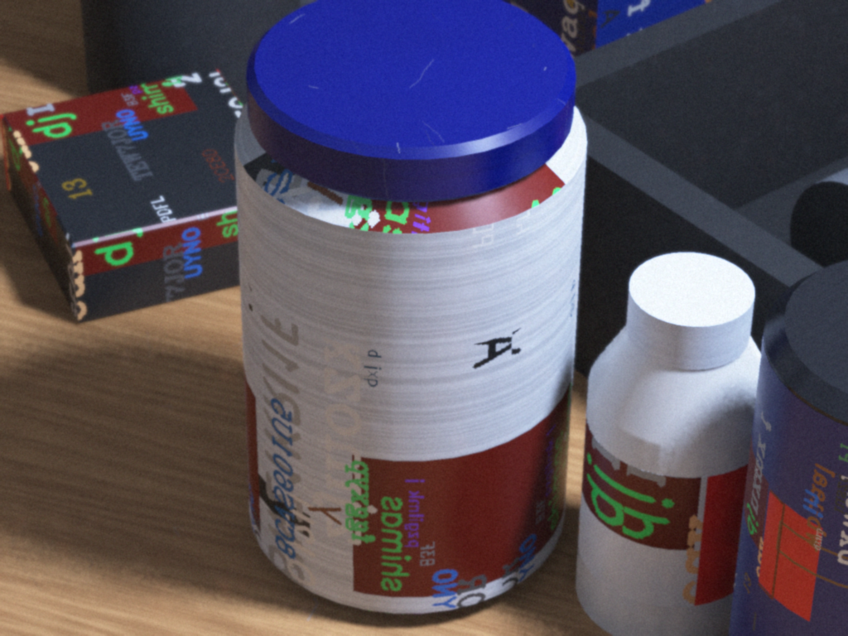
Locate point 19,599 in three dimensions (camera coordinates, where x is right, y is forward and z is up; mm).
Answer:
(-106, 656, -74)

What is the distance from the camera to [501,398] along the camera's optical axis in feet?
2.004

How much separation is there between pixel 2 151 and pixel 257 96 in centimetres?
26.2

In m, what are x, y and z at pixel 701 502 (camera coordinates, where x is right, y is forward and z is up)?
(0.068, 0.614, -0.045)

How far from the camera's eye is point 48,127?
2.575 feet

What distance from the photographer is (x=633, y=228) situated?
0.687 metres

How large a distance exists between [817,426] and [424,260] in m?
0.100

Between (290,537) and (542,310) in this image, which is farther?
(290,537)

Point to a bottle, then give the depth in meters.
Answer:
(669, 452), 0.605 meters

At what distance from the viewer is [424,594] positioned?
64.1 centimetres

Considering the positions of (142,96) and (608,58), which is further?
(142,96)

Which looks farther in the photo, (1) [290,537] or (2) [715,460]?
(1) [290,537]

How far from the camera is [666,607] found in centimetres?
63.5

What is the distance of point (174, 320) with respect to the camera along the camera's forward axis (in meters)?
0.754

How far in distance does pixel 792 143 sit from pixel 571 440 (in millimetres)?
149

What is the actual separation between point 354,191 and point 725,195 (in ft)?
0.806

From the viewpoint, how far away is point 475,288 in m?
0.586

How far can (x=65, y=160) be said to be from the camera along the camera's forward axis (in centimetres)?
77.0
